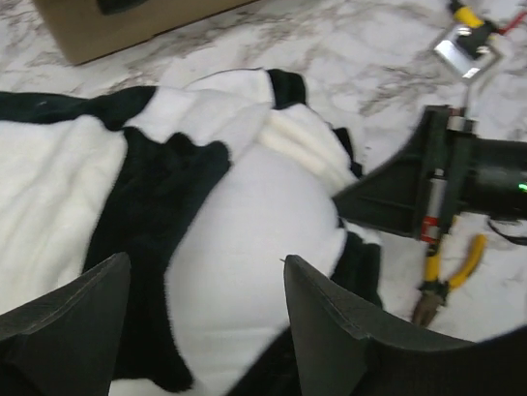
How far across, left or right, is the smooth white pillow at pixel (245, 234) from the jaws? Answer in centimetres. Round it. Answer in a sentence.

The side-to-side move that centers the gripper on the smooth white pillow at pixel (245, 234) is 2 cm right.

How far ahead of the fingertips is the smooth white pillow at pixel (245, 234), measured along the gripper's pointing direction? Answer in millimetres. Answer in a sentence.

The fingertips would draw level with the smooth white pillow at pixel (245, 234) after a forward move of 65 mm.

